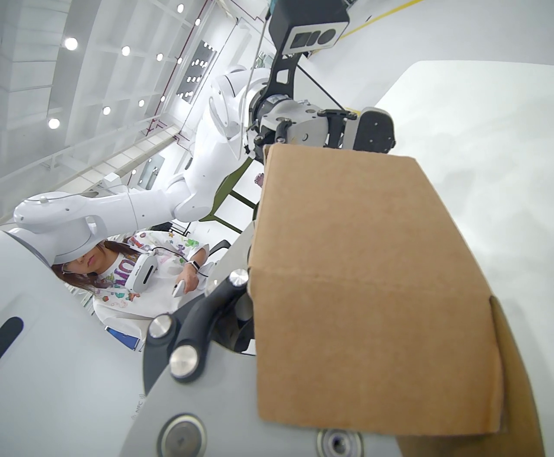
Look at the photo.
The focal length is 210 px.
Estimate the camera's range to the carton wall near (373, 276). Answer in inches.
=> The camera sees the carton wall near (373, 276) at a depth of 2.6 in.
Determine whether point (404, 7) is positioned farther from the camera than point (116, 393). Yes or no?
=> Yes.
What's the distance to point (397, 53) from the camera position? Answer in inches.
=> In this image, the depth of point (397, 53) is roughly 61.0 in.
nearer the camera? point (318, 306) or point (290, 162)
=> Of point (318, 306) and point (290, 162), the one in front from the camera's view is point (318, 306).
Is it the case that point (82, 125) lies farther from the camera than point (275, 192)? Yes or no?
=> Yes.
